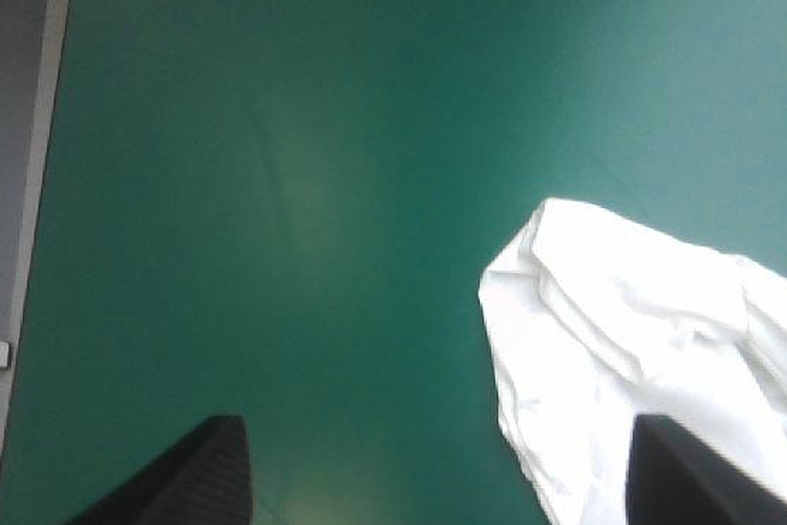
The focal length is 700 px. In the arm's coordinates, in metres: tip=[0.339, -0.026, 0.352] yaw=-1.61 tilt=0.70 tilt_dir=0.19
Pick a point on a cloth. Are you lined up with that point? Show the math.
Cloth: at (616, 320)
Where the gripper would land, going straight down: (542, 490)
Offset right in the image ~ 0.047 m
Offset up in the image ~ 0.087 m
Image right, in the arm's axes = (cos(yaw), sin(yaw)) = (cos(-1.61), sin(-1.61)) = (-0.039, -0.999)
Image up, in the arm's axes = (-sin(yaw), cos(yaw)) = (0.999, -0.039)
Move = offset right * image right + offset up * image up = 0.047 * (-0.039, -0.999) + 0.087 * (0.999, -0.039) = (0.085, -0.050) m
New position = tip + move = (0.339, -0.026) + (0.085, -0.050) = (0.424, -0.076) m
Distance to move = sqrt(0.085**2 + (-0.050)**2) = 0.099 m
Lined up (within 0.02 m)? 0.099 >= 0.02, so no
